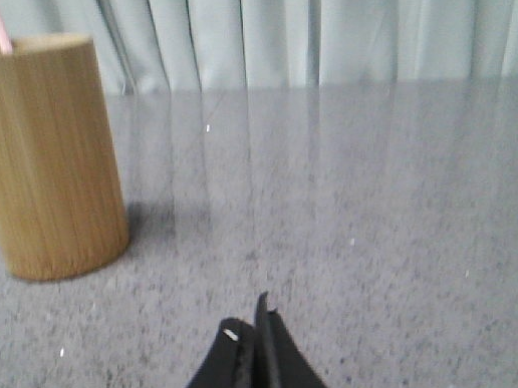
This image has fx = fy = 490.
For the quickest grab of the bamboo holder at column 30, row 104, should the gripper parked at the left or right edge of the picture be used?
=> left
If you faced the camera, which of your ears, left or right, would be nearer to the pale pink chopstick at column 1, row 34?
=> right
